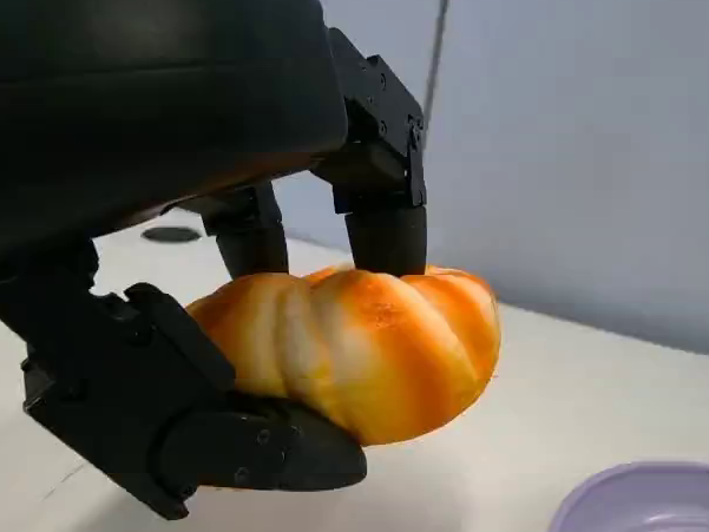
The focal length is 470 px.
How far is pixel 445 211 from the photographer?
0.44 m

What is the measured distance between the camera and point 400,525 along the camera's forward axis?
0.19m

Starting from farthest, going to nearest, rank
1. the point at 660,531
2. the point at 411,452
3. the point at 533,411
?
1. the point at 533,411
2. the point at 411,452
3. the point at 660,531

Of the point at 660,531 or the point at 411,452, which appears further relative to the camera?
the point at 411,452

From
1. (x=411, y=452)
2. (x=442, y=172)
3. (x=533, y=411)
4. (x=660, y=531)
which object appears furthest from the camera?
(x=442, y=172)

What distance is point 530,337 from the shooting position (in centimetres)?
37.2

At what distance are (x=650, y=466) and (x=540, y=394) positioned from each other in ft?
0.34

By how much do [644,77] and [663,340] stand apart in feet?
0.71

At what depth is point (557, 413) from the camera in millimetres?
280

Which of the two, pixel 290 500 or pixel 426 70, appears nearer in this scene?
pixel 290 500

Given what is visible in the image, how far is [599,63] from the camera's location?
349 mm

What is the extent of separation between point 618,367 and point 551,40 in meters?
0.26

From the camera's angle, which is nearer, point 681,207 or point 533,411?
point 533,411

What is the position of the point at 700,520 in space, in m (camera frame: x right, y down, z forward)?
(0.141, 0.105, 0.188)

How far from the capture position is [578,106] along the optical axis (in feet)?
1.19

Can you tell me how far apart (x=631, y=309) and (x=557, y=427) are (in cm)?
18.5

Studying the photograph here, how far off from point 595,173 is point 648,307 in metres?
0.12

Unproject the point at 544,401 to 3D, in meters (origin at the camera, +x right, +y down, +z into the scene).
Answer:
(0.119, 0.086, 0.290)

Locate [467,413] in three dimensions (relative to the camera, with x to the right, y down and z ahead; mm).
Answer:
(66, 86, 270)

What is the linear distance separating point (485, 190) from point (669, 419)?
22.3 centimetres

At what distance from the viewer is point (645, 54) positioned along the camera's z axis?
1.102 ft

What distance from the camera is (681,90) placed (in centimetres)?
33.4

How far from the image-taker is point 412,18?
397mm
